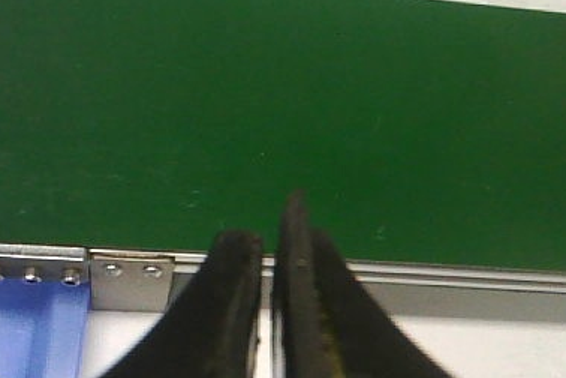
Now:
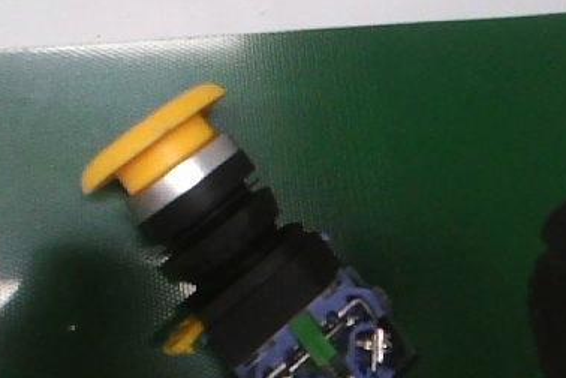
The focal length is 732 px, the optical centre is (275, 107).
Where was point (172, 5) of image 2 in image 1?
hidden
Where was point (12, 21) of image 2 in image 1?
hidden
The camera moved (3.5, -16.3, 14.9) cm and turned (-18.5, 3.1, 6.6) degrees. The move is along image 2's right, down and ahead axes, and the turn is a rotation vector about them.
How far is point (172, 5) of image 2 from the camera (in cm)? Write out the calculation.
Same point in image 1: hidden, so can't triangulate
Depth by eye ≈ 27.0 cm
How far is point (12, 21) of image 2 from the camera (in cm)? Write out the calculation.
Same point in image 1: hidden, so can't triangulate
Depth by eye ≈ 25.8 cm
